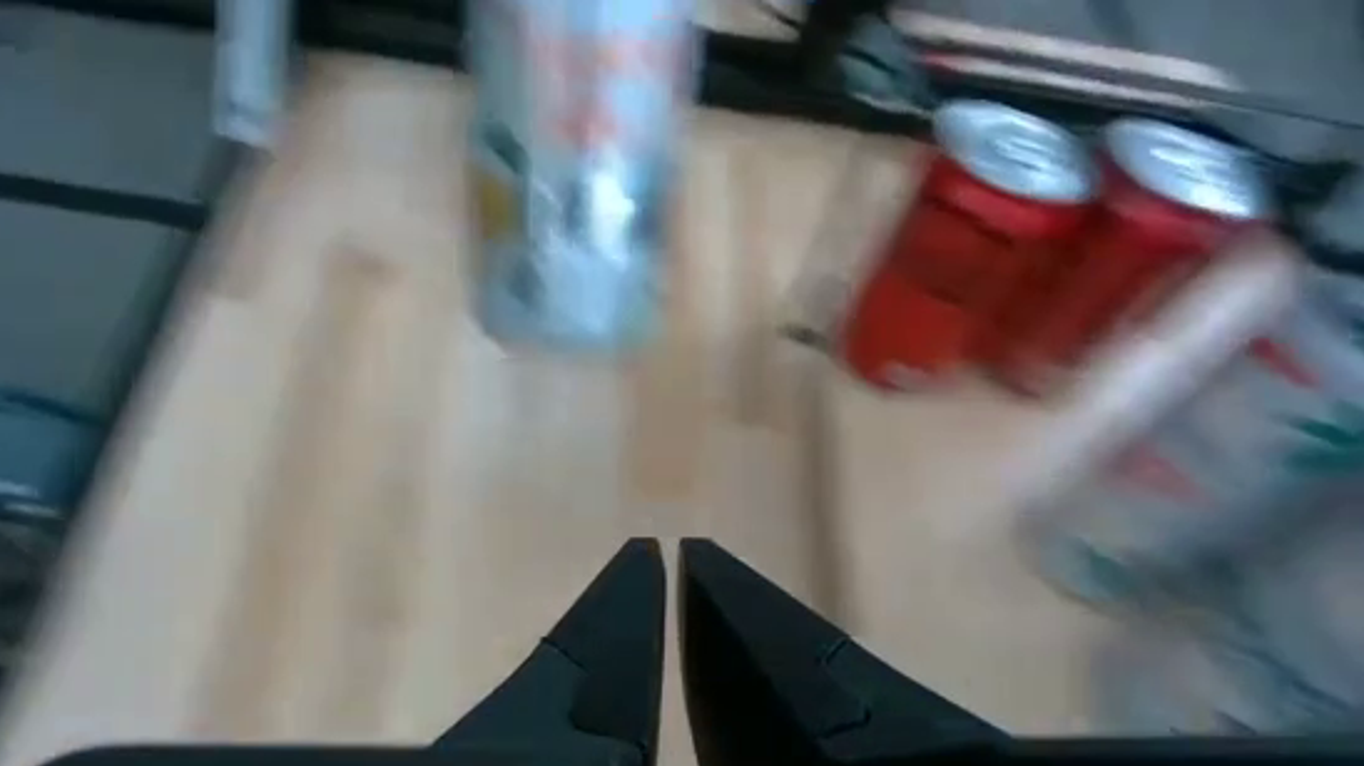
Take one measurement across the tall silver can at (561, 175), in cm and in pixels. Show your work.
Physical size ≈ 5.4 cm
Opposite edges: (471, 175), (673, 175)
Size in the image = 673 - 471 = 202 px
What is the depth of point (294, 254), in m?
0.455
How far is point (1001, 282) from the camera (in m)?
0.331
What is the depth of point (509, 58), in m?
0.197
